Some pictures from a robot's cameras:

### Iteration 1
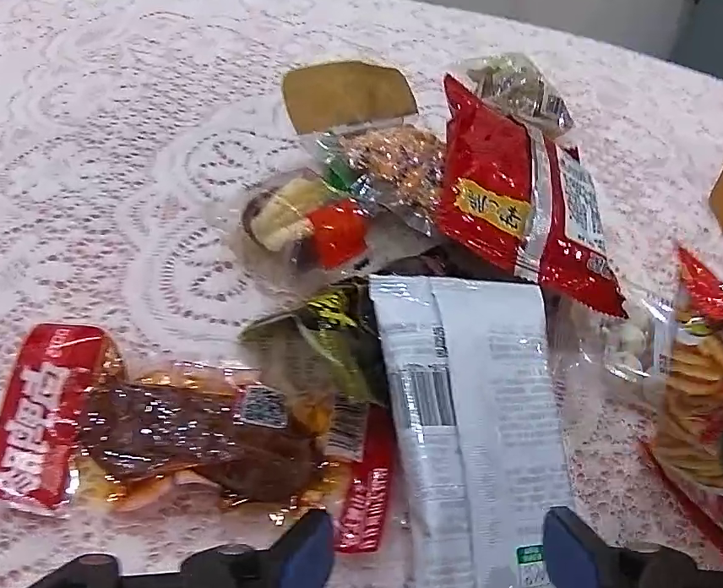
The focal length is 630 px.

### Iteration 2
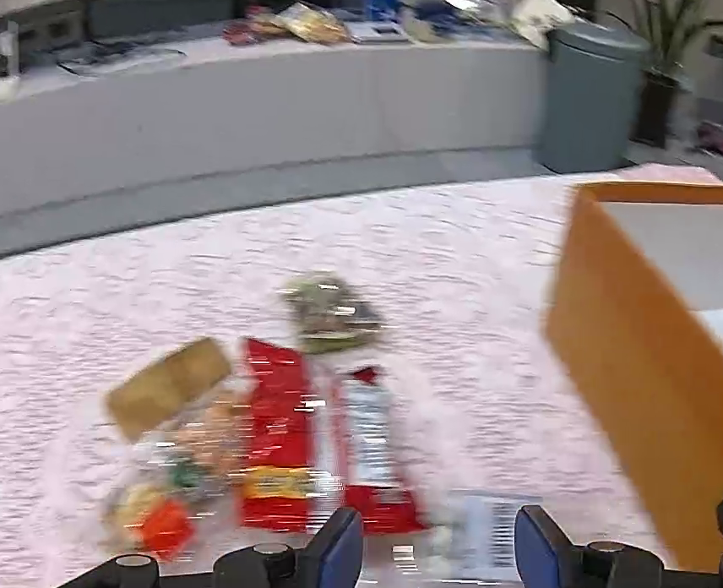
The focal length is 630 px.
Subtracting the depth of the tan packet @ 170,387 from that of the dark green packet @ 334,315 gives 3.0 inches.
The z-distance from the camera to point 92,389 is 14.9 inches.
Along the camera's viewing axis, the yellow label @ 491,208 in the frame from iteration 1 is 9.2 inches out.
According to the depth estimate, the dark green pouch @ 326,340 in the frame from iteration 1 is 7.8 inches from the camera.
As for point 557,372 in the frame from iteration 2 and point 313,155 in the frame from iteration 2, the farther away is point 313,155 in the frame from iteration 2.
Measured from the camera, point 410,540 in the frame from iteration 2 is 11.4 inches away.
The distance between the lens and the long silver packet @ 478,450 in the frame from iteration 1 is 7.6 inches.
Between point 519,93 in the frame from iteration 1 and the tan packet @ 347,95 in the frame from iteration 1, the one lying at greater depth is point 519,93 in the frame from iteration 1.
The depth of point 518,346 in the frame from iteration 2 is 16.2 inches.
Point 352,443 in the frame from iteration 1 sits 8.2 inches from the camera.
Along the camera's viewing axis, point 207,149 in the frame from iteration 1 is 12.1 inches out.
